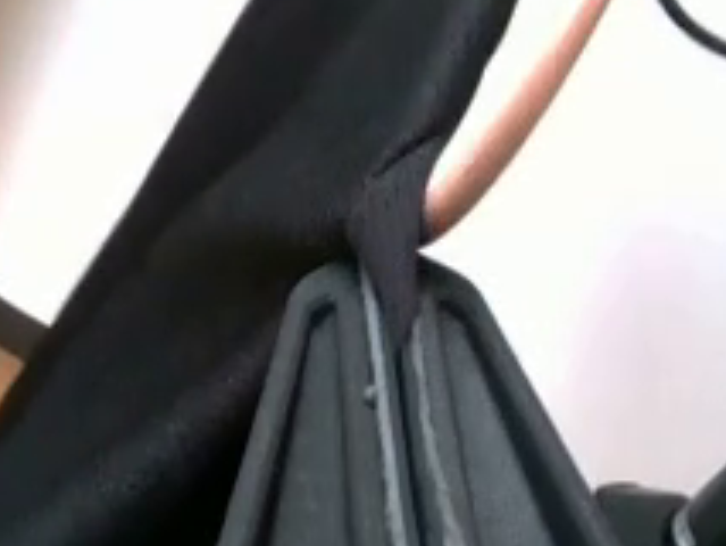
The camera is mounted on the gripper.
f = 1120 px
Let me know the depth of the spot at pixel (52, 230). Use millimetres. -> The depth is 1731 mm.
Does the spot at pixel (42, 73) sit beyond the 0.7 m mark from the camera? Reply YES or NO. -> YES.
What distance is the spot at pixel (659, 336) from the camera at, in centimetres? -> The spot at pixel (659, 336) sits about 156.8 cm away.
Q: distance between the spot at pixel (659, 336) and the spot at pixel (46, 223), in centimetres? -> I'd say 95.0 cm.
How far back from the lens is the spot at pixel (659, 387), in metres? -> 1.601 m, roughly.
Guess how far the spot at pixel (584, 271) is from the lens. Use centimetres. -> Looks like 155.2 cm.
